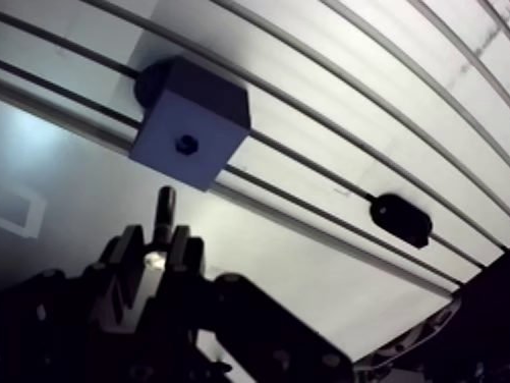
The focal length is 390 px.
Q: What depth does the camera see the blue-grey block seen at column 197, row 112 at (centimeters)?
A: 29.2
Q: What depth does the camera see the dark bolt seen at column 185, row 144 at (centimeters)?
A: 31.9
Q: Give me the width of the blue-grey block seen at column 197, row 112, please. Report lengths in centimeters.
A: 7.5
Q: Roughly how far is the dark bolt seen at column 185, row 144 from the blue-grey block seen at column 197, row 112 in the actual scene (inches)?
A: 1.4
